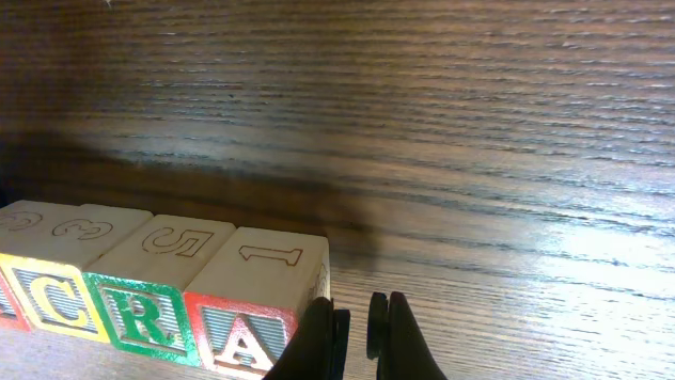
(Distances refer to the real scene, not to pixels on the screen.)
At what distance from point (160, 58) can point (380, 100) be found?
0.06m

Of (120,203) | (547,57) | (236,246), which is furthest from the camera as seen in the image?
(120,203)

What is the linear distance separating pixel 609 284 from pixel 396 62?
83 mm

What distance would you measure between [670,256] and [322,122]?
0.311 feet

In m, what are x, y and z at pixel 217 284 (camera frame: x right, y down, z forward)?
(-0.030, 0.023, 0.085)

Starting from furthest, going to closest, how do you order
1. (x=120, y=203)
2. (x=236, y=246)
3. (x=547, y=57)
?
(x=120, y=203), (x=236, y=246), (x=547, y=57)

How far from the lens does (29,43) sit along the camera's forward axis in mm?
100

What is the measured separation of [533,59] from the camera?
0.248 ft

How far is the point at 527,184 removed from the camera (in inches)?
3.43

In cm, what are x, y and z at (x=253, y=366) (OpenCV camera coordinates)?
(-2.2, 4.7, 9.1)

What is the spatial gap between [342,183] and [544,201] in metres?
0.05

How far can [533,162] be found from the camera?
3.33 inches

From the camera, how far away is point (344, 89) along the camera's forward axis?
0.284 feet

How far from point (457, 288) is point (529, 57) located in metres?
0.07

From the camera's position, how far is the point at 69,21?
0.309 ft

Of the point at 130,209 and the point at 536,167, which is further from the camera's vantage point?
the point at 130,209

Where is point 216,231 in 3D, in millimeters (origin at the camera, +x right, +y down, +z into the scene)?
(-37, 13, 106)

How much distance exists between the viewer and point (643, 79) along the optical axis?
7.3 centimetres

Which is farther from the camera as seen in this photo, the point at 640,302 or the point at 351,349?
the point at 351,349

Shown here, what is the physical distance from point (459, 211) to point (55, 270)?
0.11 m

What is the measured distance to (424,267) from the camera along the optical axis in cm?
10.5

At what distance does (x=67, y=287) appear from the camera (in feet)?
0.30

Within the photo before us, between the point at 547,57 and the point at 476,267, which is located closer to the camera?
the point at 547,57
